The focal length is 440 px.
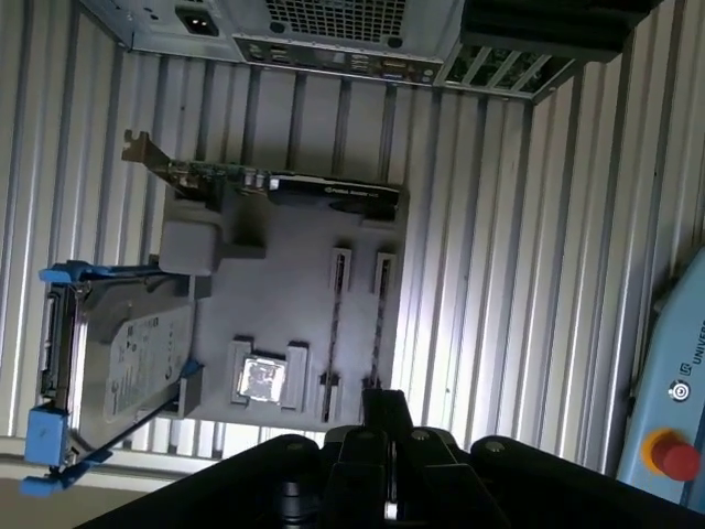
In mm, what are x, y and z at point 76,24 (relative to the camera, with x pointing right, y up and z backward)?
(-237, 209, -368)

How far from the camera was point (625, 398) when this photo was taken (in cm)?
38.1

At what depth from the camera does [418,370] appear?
378mm

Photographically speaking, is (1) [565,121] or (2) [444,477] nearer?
(2) [444,477]

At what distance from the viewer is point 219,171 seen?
0.303 m

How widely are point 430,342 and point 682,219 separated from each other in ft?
0.803

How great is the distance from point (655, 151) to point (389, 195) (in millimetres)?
255

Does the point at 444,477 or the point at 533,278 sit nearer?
the point at 444,477

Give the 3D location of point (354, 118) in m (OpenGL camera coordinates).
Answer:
(0.001, 0.129, -0.372)

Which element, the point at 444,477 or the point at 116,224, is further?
the point at 116,224

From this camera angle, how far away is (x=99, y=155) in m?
0.372

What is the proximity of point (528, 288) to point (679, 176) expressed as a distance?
0.535 feet

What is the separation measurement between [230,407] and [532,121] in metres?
0.355

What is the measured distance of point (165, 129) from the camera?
1.220ft

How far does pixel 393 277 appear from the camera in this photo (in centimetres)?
34.4

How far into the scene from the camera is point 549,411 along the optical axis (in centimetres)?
38.1

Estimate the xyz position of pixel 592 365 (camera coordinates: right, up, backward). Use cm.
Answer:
(21.0, -8.5, -38.0)

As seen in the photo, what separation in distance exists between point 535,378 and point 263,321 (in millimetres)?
242

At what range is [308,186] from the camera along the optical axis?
29.3cm

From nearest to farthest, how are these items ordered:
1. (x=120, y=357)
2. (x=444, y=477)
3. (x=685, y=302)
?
1. (x=444, y=477)
2. (x=120, y=357)
3. (x=685, y=302)

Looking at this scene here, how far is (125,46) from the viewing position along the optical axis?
0.356m

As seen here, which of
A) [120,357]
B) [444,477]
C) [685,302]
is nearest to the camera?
[444,477]

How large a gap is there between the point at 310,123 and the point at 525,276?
22.8 centimetres
